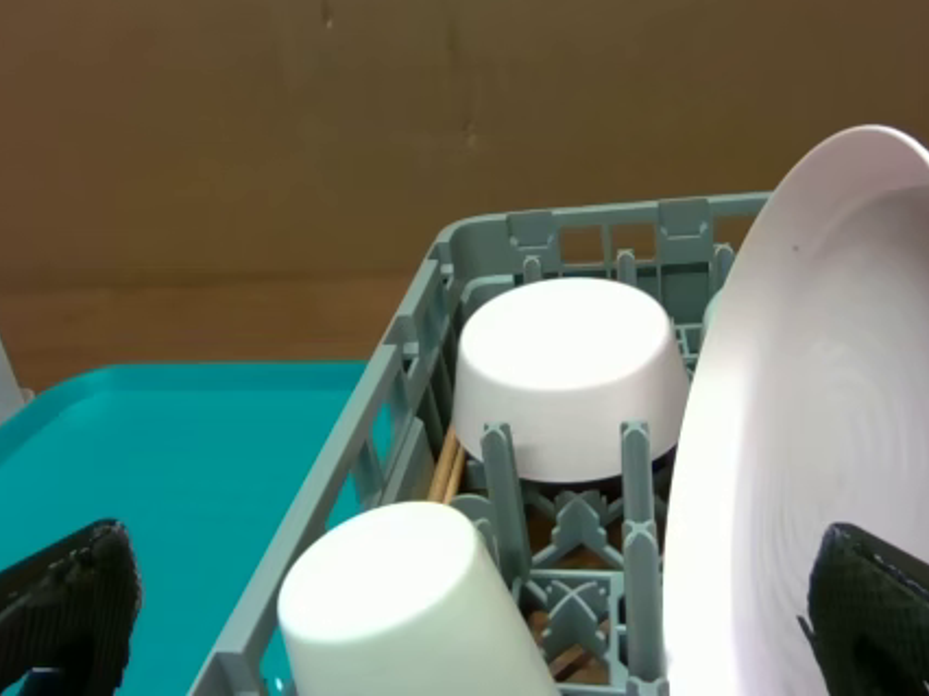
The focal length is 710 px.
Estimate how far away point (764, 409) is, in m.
0.25
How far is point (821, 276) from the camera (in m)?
0.23
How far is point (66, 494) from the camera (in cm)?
42.3
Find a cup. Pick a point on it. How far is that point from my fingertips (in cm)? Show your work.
Where the fingertips would meet: at (469, 560), depth: about 9.5 cm
Cup: at (402, 622), depth: about 16.3 cm
Forward = object depth - fingertip depth = 16.3 - 9.5 = 6.8 cm
Right of the fingertips: about -1.6 cm
Down from the fingertips: about 3.9 cm
Total distance = sqrt(forward^2 + right^2 + down^2) = sqrt(6.8^2 + (-1.6)^2 + 3.9^2) = 8.0 cm
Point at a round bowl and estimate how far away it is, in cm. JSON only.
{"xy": [572, 367], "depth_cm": 30.2}
